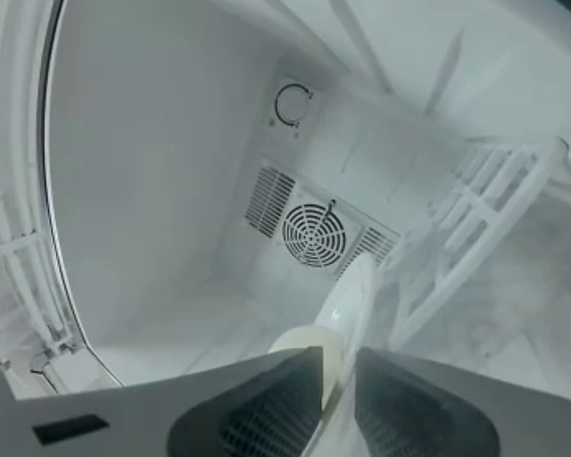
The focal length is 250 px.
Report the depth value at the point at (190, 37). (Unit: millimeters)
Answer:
158 mm
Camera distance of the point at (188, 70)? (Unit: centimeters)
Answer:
17.9 cm
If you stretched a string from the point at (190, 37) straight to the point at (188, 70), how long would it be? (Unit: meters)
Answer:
0.026 m
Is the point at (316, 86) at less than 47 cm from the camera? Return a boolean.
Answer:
true
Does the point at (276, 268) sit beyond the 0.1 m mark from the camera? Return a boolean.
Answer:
true
